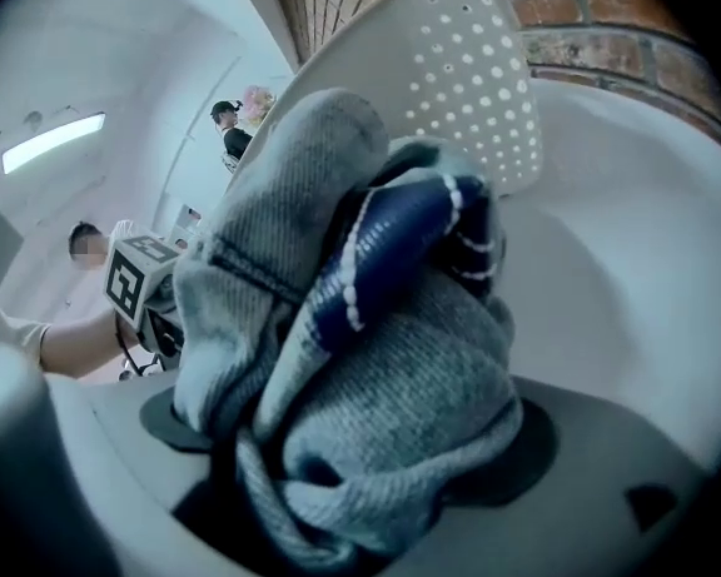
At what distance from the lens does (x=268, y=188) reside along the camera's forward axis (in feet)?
0.219

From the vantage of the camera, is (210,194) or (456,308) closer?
(456,308)

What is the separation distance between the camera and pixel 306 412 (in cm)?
7.5

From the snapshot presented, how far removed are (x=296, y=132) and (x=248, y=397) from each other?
12.4 cm

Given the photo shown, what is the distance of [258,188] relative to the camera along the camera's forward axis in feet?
0.218

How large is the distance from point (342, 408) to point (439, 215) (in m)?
0.086

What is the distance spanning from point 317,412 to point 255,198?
0.095 m

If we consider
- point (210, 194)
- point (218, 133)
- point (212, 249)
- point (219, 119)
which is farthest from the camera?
point (210, 194)

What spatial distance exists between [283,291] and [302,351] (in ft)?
0.088

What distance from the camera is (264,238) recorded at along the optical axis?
0.072 meters

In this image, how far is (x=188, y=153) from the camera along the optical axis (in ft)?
5.221

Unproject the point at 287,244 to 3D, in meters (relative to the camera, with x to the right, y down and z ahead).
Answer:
(-0.031, -0.019, 0.075)

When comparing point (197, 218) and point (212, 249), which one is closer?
point (212, 249)

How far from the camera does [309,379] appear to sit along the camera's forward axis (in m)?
0.077

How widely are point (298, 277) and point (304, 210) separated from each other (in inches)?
1.14

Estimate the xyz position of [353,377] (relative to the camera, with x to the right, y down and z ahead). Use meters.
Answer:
(-0.002, 0.036, 0.074)

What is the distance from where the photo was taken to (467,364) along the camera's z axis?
7.2 cm

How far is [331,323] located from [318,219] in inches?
1.74

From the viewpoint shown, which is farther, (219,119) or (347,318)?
(219,119)

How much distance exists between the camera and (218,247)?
6.5cm

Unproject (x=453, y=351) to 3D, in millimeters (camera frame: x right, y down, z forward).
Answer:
(38, 26, 73)

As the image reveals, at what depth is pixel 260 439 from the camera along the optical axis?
0.078m

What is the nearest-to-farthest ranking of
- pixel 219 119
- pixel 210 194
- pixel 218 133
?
pixel 219 119 → pixel 218 133 → pixel 210 194
